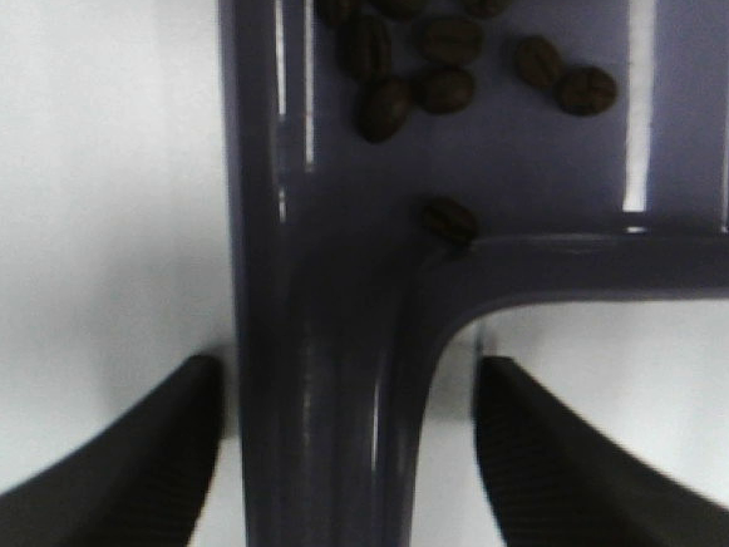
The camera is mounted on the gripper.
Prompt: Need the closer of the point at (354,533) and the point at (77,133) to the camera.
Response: The point at (77,133).

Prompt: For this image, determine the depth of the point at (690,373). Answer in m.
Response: Approximately 0.128m.

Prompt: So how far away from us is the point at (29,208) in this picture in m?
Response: Approximately 0.107m.

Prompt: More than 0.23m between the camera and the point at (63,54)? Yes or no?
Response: No.

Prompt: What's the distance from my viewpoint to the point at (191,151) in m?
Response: Approximately 0.105m.

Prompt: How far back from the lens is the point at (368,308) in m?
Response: Approximately 0.124m.

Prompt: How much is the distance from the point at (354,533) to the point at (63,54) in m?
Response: Approximately 0.111m.

